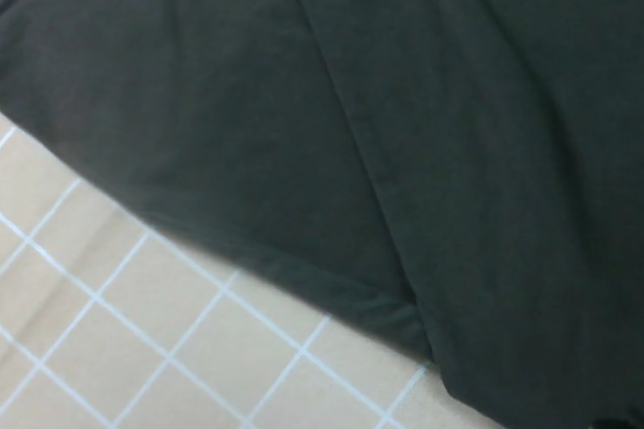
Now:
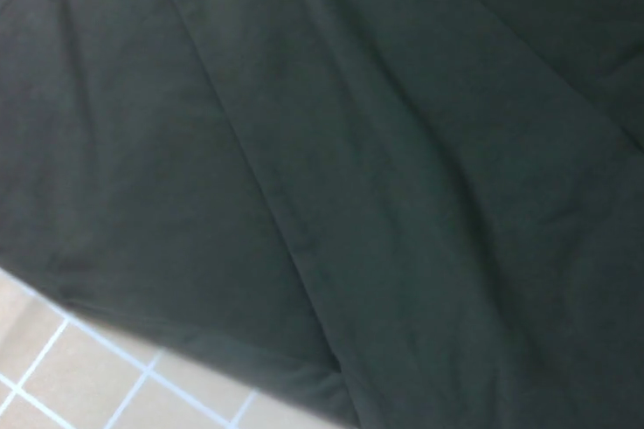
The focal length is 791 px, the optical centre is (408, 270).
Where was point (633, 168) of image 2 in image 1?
out of view
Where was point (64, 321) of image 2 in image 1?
[144, 234]
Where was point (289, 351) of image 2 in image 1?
[365, 279]
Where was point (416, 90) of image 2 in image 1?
[511, 20]
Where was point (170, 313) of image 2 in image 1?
[249, 233]
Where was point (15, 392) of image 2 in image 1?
[94, 300]
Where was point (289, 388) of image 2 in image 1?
[363, 316]
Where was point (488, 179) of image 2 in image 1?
[581, 117]
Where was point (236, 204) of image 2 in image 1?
[319, 128]
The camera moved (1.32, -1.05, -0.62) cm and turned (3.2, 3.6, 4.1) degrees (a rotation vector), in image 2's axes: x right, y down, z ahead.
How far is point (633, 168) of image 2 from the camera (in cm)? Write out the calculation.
Same point in image 1: out of view, so can't triangulate
Estimated depth ≈ 36.4 cm
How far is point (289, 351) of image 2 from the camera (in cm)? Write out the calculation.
Same point in image 1: (365, 279)
Lens distortion: small
Corrected for the turn = (365, 279) rotated by (-3.2, -3.6, -4.1) degrees = (317, 328)
Parallax in x = 317 - 289 = 28 px
Pixels from centre = 317 - 408 = -91 px
Depth = (focal length × move right - pixels from centre × move ahead) / parallax = (791 × 1.32 - (-91) × (-0.62)) / 28 = (1044.12 - 56.42) / 28 = 987.7 / 28 = 35.3 cm
